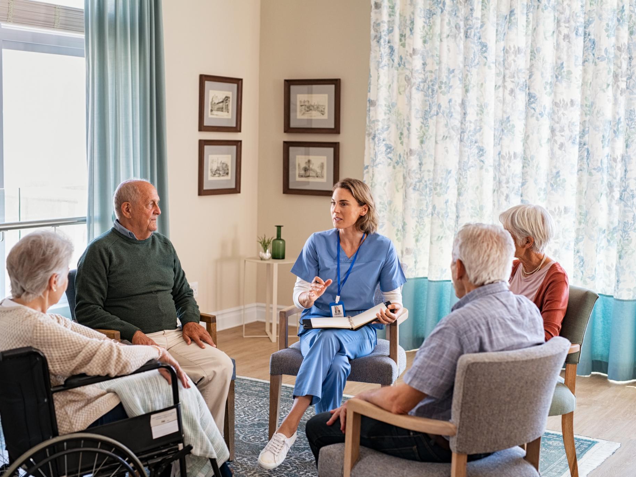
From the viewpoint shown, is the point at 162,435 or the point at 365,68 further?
the point at 365,68

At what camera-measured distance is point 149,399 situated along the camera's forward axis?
258 cm

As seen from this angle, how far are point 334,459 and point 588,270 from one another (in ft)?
9.95

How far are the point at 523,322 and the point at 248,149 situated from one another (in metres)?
4.21

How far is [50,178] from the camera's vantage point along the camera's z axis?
184 inches

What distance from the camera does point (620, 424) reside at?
4.00 metres

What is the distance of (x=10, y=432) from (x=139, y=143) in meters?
2.89

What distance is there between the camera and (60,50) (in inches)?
185

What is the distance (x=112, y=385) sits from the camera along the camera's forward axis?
2.54m

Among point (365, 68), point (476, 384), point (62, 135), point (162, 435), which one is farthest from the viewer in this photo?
point (365, 68)

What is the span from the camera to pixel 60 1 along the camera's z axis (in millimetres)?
4589

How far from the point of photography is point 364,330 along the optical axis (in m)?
3.54

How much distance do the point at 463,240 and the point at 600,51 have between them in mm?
2984

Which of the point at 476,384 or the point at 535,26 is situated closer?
the point at 476,384

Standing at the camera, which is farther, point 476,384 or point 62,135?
point 62,135

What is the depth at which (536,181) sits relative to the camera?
495cm

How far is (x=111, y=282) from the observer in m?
3.26

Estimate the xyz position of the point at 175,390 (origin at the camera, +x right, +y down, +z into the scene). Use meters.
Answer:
(-0.48, 0.51, 2.52)

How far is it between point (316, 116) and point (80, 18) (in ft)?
6.42

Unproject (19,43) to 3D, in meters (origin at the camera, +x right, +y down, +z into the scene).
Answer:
(-1.79, -1.17, 4.45)

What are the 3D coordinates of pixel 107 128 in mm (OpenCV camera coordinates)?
(-1311, -686, 4640)

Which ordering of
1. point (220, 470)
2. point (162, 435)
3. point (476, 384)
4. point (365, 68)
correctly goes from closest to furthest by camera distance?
point (476, 384)
point (162, 435)
point (220, 470)
point (365, 68)

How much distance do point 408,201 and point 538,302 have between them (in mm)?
2293
